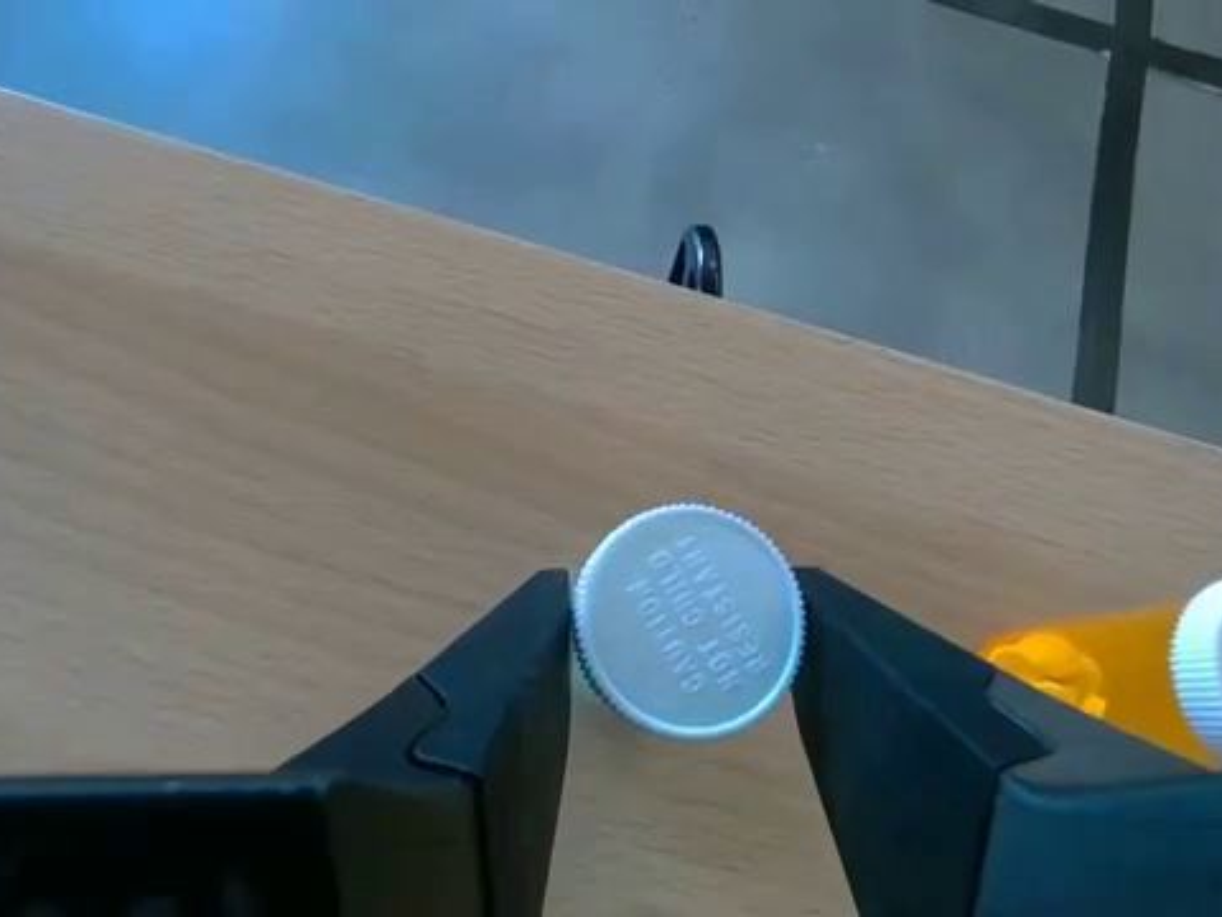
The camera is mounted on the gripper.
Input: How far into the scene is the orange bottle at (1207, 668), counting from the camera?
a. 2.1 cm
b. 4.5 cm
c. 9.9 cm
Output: c. 9.9 cm
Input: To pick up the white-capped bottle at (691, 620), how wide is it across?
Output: 2.6 cm
